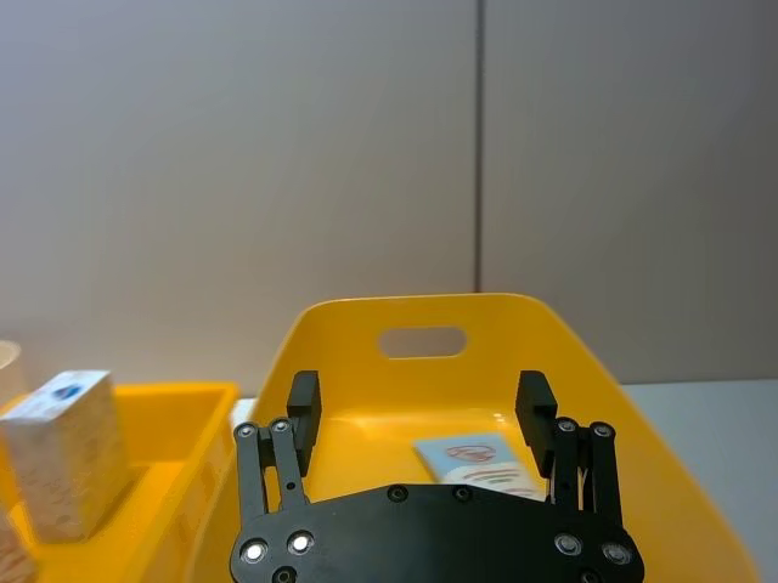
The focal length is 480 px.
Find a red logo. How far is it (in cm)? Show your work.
Pixel: (479, 454)
Opposite edges: (447, 453), (495, 453)
Size in pixels = 495 - 447 = 48 px
Physical size ≈ 3.6 cm
Distance = focal length × physical size / size in pixels = 480 × 3.6 / 48 = 36.0 cm
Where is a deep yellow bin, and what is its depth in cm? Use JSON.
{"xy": [384, 403], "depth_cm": 44.3}
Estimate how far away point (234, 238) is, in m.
0.437
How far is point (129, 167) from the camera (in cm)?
41.4
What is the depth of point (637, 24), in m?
0.373
